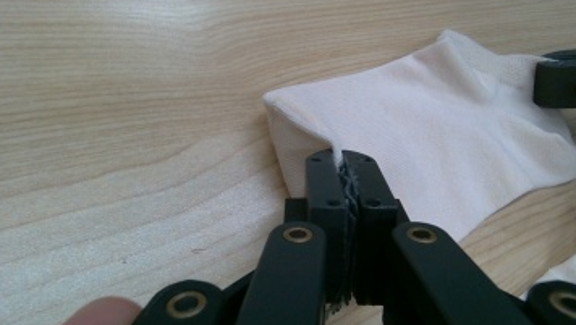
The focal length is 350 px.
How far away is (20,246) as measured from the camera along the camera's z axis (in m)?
0.094

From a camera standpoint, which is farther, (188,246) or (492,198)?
(492,198)

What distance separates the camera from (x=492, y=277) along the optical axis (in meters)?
0.132

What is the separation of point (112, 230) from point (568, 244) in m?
0.185

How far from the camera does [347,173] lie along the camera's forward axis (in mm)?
97

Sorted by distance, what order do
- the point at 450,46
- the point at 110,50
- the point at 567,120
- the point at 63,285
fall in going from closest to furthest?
the point at 63,285, the point at 110,50, the point at 450,46, the point at 567,120

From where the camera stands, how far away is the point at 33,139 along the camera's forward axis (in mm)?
106

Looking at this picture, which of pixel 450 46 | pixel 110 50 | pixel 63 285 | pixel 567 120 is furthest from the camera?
pixel 567 120

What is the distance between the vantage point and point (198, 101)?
12.8 centimetres

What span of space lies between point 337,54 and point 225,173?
80 millimetres

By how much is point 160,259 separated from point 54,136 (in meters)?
0.050

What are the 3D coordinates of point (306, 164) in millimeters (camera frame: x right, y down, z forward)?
(5, 1, 98)

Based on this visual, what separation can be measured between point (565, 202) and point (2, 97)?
9.05 inches

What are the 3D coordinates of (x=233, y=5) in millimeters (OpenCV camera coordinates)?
(-23, -67, 154)

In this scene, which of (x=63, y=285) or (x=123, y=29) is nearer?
(x=63, y=285)

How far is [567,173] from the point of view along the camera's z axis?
0.555 ft

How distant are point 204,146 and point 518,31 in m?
0.215

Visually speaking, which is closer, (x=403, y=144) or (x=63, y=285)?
(x=63, y=285)

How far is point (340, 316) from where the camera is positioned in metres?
0.109

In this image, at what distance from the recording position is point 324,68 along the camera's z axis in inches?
6.05

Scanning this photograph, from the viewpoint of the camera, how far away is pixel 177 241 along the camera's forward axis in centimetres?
10.5

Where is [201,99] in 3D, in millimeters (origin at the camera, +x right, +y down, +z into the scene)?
(-31, -23, 129)

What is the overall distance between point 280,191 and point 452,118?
92 mm
